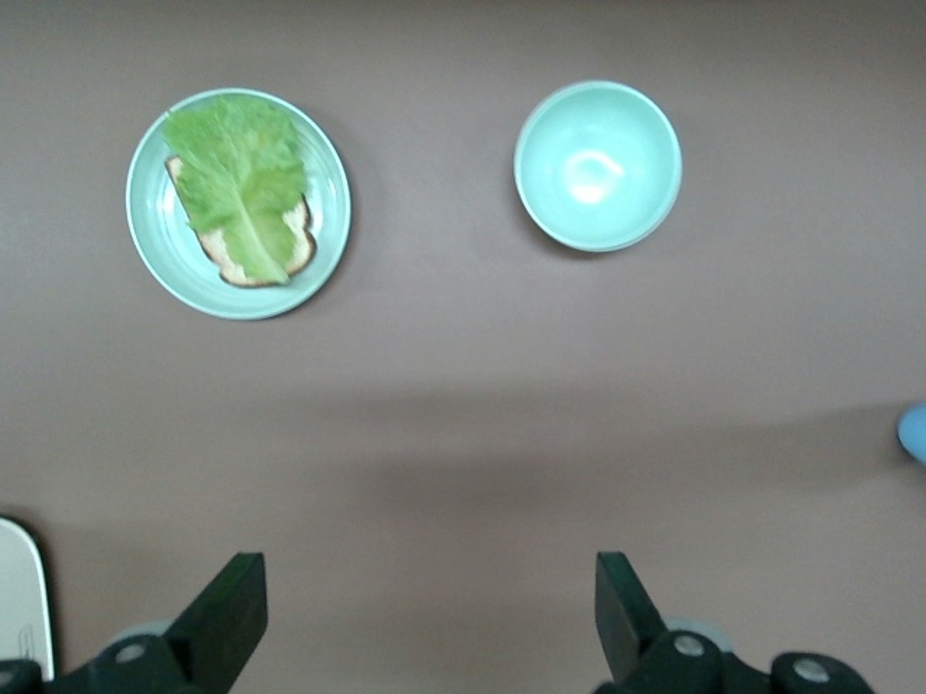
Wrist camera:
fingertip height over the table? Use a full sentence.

To bring its tips level with the table, the hand must descend 37.5 centimetres.

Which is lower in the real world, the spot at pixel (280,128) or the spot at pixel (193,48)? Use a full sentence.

Of the spot at pixel (280,128) and the spot at pixel (193,48), the spot at pixel (193,48) is lower.

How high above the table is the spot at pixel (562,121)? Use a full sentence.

Relative to the table, the height of the spot at pixel (562,121) is 3.2 centimetres.

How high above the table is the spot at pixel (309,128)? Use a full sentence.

The spot at pixel (309,128) is 2.1 centimetres above the table.

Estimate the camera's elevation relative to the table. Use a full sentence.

The camera is 53.2 centimetres above the table.

